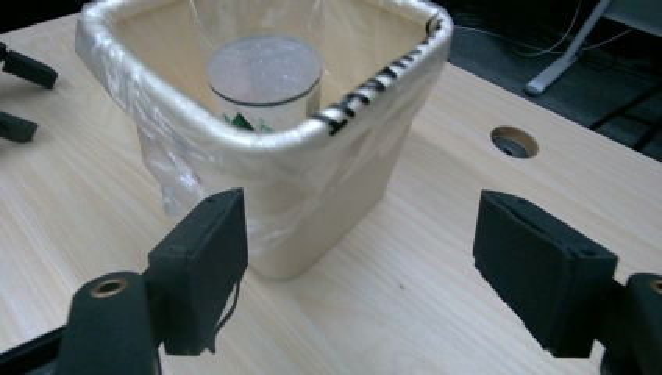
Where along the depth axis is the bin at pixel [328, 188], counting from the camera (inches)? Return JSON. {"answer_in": 6.7}
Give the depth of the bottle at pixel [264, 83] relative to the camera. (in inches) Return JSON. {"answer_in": 6.6}
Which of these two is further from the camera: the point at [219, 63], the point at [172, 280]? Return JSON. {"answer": "point at [219, 63]"}
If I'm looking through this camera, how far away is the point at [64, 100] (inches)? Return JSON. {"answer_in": 13.8}
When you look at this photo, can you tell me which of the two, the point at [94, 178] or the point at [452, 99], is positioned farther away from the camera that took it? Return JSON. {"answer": "point at [452, 99]"}
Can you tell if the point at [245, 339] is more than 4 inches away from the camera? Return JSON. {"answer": true}
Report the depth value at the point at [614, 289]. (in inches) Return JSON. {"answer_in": 2.5}
